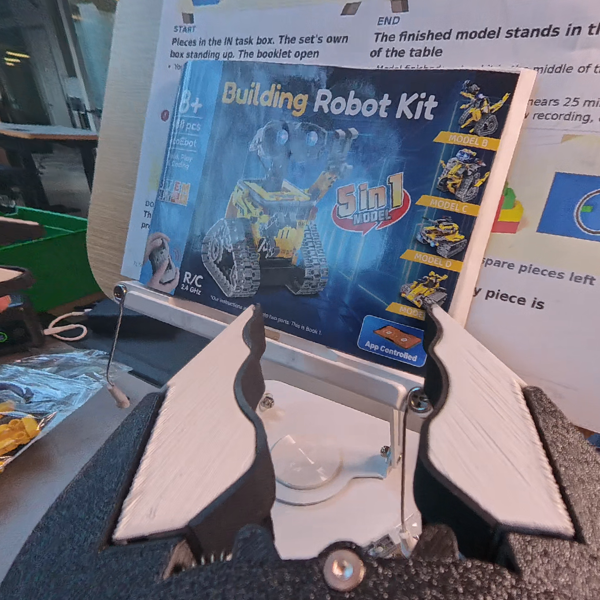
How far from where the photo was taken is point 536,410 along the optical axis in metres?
0.075

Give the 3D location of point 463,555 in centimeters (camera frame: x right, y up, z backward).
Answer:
(3.2, -5.0, -5.9)

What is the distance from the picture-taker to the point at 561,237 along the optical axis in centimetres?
12.8

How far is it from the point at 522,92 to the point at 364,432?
11.16 inches

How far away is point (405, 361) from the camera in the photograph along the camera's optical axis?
0.149 metres

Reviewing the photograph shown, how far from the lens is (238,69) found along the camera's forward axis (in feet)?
0.688

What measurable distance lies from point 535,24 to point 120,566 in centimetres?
21.0

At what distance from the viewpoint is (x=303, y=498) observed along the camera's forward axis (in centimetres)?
26.3

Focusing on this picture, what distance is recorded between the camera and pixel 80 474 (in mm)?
72

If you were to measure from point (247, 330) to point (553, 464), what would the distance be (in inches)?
3.55

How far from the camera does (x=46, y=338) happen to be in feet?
1.623

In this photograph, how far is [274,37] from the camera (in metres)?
0.206

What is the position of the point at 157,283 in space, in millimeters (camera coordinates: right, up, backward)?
(-81, 6, -225)

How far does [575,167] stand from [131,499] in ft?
0.566

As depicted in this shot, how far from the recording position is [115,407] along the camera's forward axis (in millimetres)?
381

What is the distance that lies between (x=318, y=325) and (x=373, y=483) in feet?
0.604

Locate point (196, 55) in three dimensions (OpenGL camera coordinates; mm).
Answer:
(-55, 137, -235)
